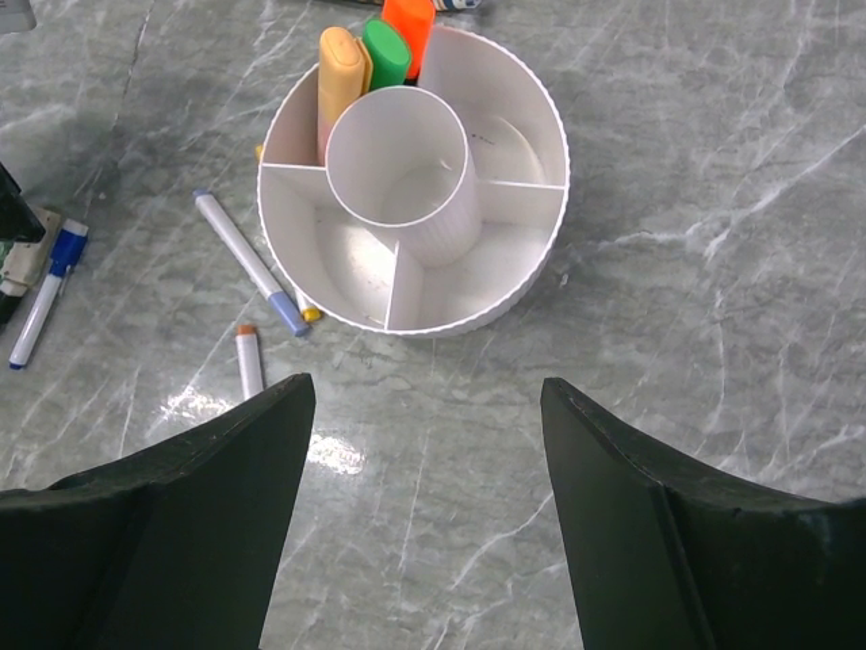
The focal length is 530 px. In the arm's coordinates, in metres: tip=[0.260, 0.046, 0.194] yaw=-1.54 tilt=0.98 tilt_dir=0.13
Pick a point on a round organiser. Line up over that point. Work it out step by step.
Round organiser: at (422, 240)
Going straight down, the gripper lands at: (483, 380)
Gap right in the picture ≈ -0.018 m
Gap up in the picture ≈ 0.066 m
Picture right, in the arm's axes = (cos(yaw), sin(yaw)) = (cos(-1.54), sin(-1.54)) = (0.031, -1.000)
Picture up, in the arm's axes = (-sin(yaw), cos(yaw)) = (1.000, 0.031)
Move = gap right × picture right + gap up × picture up = -0.018 × (0.031, -1.000) + 0.066 × (1.000, 0.031) = (0.065, 0.020) m
Goal = tip + move = (0.260, 0.046) + (0.065, 0.020) = (0.325, 0.066) m
Length of the move = √(0.065² + 0.020²) = 0.068 m
Lined up before the move (within 0.02 m)? 0.068 ≥ 0.02, so no
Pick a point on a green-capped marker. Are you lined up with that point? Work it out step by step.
Green-capped marker: at (386, 46)
Going straight down, the gripper lands at: (483, 380)
Gap right in the picture ≈ -0.028 m
Gap up in the picture ≈ 0.141 m
Picture right, in the arm's axes = (cos(yaw), sin(yaw)) = (cos(-1.54), sin(-1.54)) = (0.031, -1.000)
Picture up, in the arm's axes = (-sin(yaw), cos(yaw)) = (1.000, 0.031)
Move = gap right × picture right + gap up × picture up = -0.028 × (0.031, -1.000) + 0.141 × (1.000, 0.031) = (0.140, 0.032) m
Goal = tip + move = (0.260, 0.046) + (0.140, 0.032) = (0.400, 0.078) m
Length of the move = √(0.140² + 0.032²) = 0.144 m
Lined up (within 0.02 m)? 0.144 ≥ 0.02, so no
